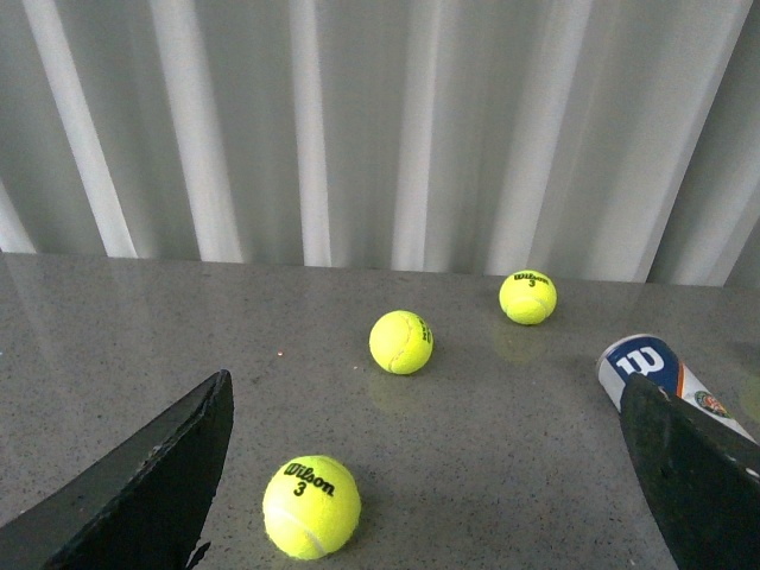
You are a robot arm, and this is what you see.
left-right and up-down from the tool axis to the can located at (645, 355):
Right by 9.1 inches / down by 7.6 inches.
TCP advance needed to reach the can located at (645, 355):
10.3 inches.
